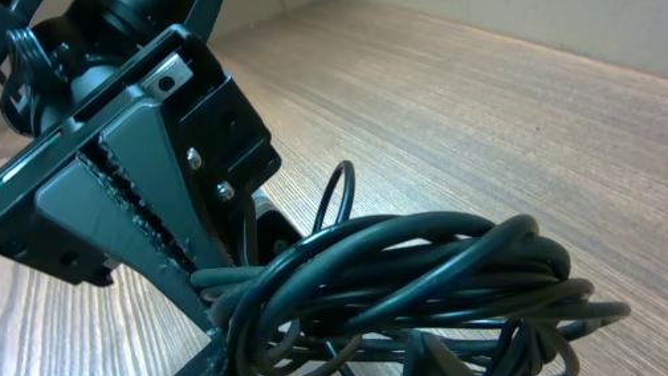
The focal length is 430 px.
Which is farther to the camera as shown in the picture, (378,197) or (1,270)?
(1,270)

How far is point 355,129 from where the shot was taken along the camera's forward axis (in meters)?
0.457

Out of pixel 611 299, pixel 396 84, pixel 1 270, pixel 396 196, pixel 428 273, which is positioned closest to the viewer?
pixel 428 273

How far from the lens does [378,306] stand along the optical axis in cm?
8.6

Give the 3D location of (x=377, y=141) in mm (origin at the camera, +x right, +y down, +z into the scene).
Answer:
(43, -47, 434)

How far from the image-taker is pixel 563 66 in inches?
18.26

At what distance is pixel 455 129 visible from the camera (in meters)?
0.421

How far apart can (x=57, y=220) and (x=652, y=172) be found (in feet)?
1.247

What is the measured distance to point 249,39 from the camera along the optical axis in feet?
2.440

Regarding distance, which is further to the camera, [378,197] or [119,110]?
[378,197]

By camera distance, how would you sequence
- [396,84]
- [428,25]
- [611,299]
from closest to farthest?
[611,299], [396,84], [428,25]

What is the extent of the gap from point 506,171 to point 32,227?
1.082 feet

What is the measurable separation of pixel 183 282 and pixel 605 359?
0.230 metres

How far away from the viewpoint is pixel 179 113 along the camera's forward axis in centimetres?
16.3

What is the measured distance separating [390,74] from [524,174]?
0.238 meters

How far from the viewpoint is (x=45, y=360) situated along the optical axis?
0.312 meters

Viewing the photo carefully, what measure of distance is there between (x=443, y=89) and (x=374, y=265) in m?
0.429

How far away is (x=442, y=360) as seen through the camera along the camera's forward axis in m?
0.077

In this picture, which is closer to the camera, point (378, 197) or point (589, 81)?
point (378, 197)

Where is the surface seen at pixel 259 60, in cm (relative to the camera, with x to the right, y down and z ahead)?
(-11.5, -19.6, 66.0)

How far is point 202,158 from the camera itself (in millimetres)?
154

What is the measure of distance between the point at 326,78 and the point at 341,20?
204 millimetres

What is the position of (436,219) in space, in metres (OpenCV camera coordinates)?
(0.021, 0.006, 0.088)
